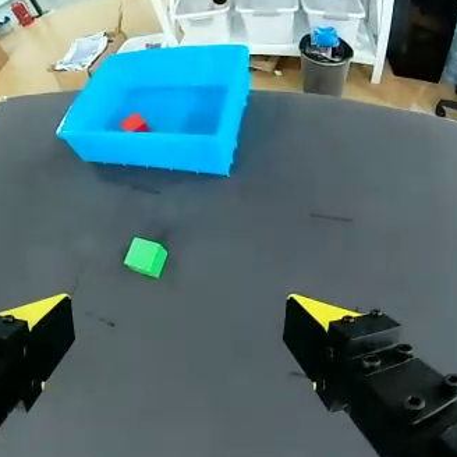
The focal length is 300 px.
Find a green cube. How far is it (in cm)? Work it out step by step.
Location: (145, 258)
Edges: (140, 274), (151, 239)
Size in pixels = sqrt((151 - 140)^2 + (274 - 239)^2) = 37 px
Actual size: about 3.6 cm
Distance = focal length * actual size / size in pixels = 300 * 3.6 / 37 = 29.2 cm
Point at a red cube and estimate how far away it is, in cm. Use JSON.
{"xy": [134, 123], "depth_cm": 37.4}
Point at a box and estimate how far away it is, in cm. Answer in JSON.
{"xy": [145, 155], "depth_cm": 34.4}
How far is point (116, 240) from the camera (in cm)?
33.4
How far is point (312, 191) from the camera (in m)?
0.300
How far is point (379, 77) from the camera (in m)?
1.193
